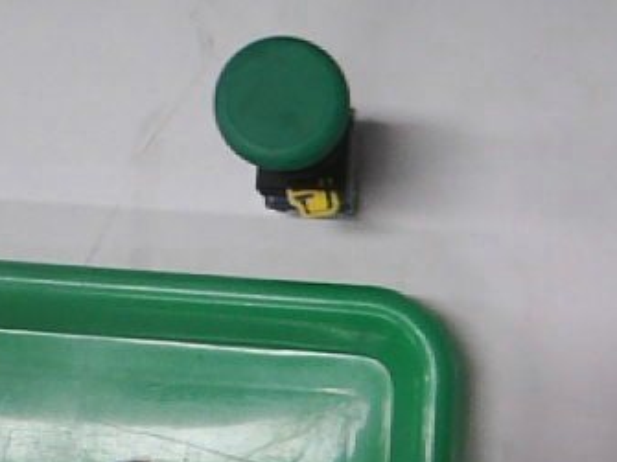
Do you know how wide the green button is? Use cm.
Around 3.7 cm.

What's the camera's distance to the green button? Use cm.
Around 25.2 cm.

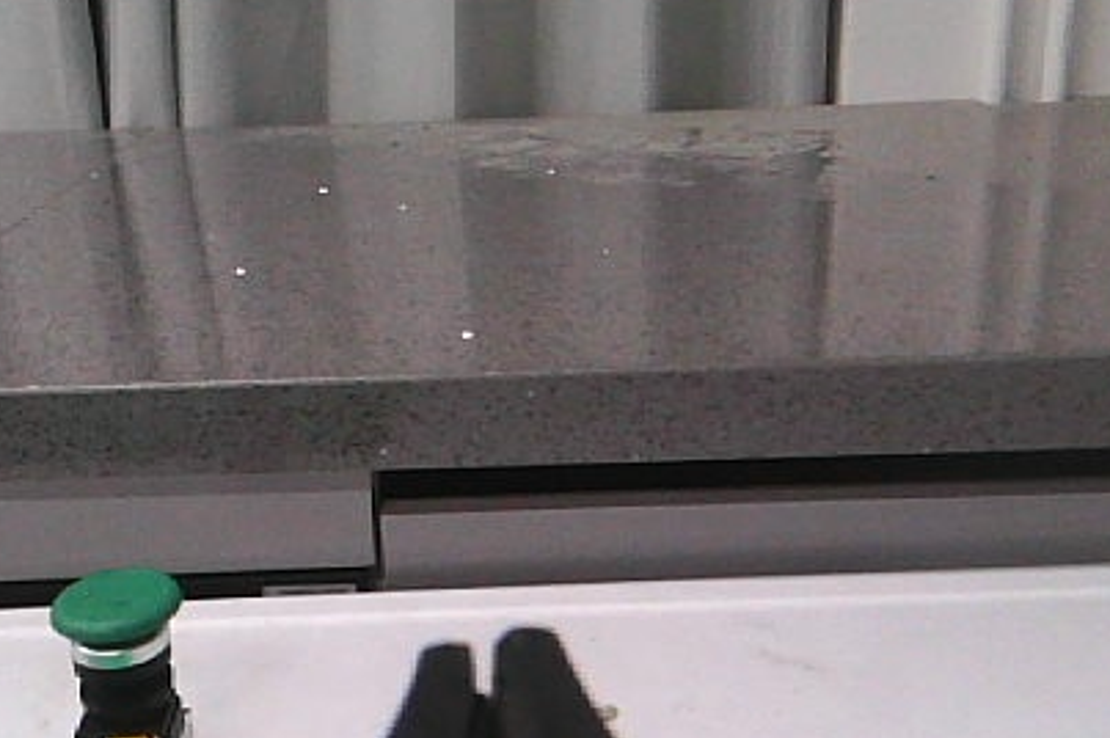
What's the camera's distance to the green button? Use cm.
Around 40.9 cm.

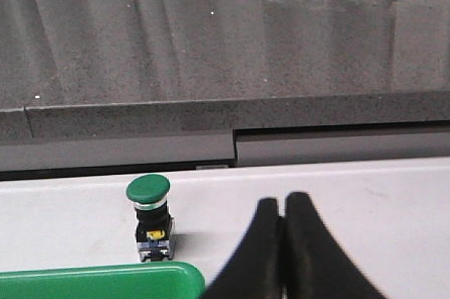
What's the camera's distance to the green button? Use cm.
Around 44.7 cm.

